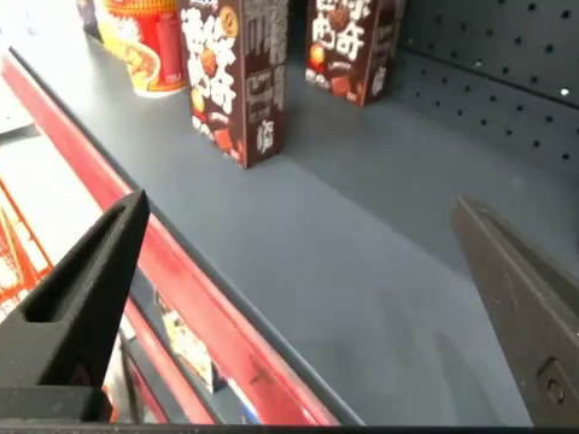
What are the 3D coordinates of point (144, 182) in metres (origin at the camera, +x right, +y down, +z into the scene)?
(-0.124, -0.030, 0.338)

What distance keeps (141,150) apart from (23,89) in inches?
9.51

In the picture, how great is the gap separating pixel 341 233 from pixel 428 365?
10.9cm

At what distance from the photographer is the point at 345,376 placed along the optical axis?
224 millimetres

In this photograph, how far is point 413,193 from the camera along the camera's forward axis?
331mm

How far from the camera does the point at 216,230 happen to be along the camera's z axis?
0.300m

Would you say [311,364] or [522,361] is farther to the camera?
[311,364]

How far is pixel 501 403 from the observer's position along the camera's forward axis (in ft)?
0.703

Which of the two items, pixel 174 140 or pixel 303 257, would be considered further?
pixel 174 140

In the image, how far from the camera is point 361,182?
0.341 m

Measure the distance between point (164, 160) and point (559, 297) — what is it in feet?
1.076

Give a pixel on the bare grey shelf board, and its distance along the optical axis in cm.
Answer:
[374,265], 27.8 cm

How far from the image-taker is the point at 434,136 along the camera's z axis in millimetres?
391

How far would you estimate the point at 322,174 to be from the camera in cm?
34.8

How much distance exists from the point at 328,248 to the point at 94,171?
23.0cm

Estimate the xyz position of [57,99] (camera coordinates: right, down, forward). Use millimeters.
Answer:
(-264, -134, 443)

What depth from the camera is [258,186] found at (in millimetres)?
335

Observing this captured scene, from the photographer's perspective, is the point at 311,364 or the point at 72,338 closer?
the point at 72,338
